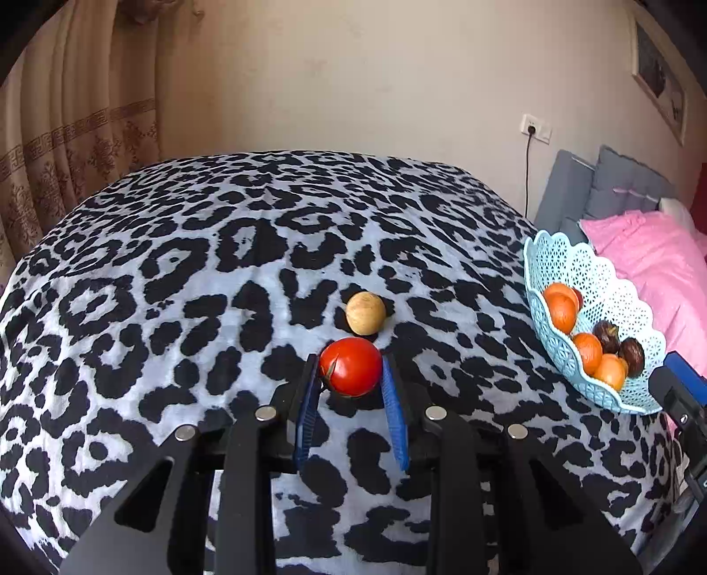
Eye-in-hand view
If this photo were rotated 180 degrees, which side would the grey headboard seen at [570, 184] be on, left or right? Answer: left
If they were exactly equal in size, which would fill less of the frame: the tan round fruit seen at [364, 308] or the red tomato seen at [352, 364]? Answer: the tan round fruit
